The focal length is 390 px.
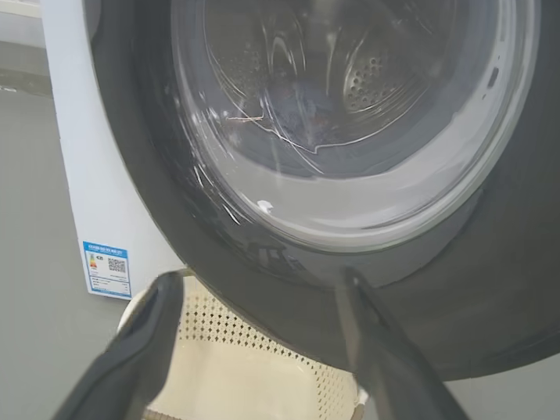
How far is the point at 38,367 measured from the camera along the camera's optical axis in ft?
1.604

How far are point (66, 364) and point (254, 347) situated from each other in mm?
258

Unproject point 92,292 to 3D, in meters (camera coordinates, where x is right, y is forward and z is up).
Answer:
(-0.283, 0.570, -0.125)

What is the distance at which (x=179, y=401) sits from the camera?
0.497 meters

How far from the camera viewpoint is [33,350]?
505mm

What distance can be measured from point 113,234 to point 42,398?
0.715 feet

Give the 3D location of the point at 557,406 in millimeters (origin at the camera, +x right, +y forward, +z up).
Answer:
(436, 598, -309)

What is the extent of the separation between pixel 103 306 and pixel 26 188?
14.61 inches

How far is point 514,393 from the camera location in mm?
602

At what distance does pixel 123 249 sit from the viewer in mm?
519

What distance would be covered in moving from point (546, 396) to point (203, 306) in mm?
563

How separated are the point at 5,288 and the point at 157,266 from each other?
0.260 meters

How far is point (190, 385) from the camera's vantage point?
51.9 cm

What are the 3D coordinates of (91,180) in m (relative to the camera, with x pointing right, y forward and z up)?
(-0.228, 0.458, 0.036)

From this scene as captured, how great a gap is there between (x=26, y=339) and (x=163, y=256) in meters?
0.222

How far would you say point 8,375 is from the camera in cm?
47.3

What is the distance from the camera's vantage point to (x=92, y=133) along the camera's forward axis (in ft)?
1.391

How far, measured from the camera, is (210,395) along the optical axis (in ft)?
1.687
